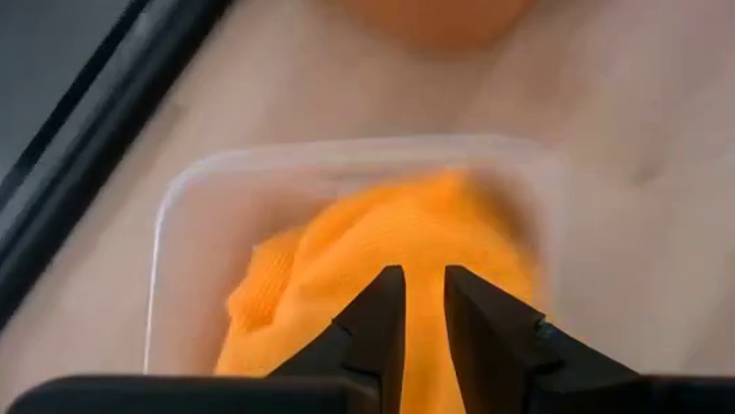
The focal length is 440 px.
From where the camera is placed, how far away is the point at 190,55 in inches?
11.02

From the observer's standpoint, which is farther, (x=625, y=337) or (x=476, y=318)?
(x=625, y=337)

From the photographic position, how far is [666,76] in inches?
7.95

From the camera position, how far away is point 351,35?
0.825ft

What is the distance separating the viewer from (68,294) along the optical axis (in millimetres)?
263

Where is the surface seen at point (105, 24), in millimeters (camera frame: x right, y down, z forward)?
(-177, -123, 303)

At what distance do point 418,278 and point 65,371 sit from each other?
23.1 centimetres

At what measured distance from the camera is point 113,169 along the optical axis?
0.905ft

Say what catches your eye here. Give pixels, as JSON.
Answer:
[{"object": "orange towel", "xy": [391, 258]}]

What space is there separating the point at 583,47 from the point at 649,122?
0.161ft

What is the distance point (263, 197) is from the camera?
0.243m

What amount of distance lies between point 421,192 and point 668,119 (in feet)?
0.434

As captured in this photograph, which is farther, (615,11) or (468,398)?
(615,11)

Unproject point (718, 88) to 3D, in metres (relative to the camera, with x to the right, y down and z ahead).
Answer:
(0.162, -0.055, 0.195)

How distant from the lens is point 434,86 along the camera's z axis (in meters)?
0.231

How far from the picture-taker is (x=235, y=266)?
9.43 inches

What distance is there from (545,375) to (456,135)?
0.582 feet
